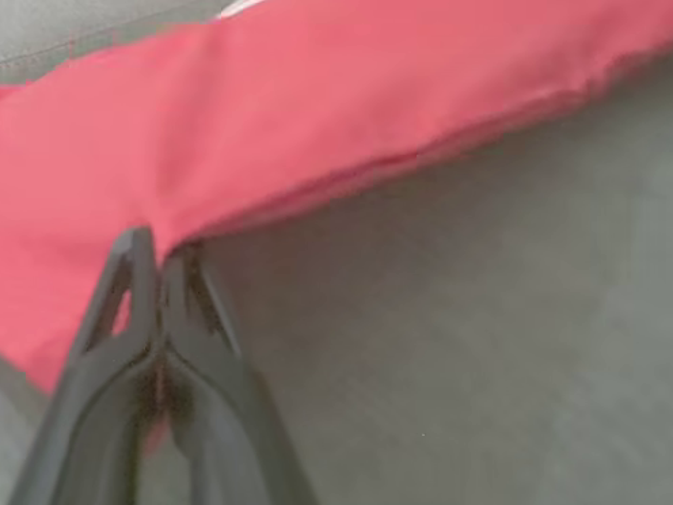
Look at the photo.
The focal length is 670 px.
Q: How far is the surface at (26,401) from where the picture was taken?
A: 15.9 cm.
Q: How far is the surface at (333,295) from where the picture was taken?
A: 19.5 cm.
Q: How far is the surface at (524,315) from where the picture was taken?
A: 19.5 cm.
Q: How far is the surface at (449,319) from where the picture was taken?
A: 19.2 cm.
Q: How far is the surface at (453,445) from where the picture was taken?
A: 16.4 cm.
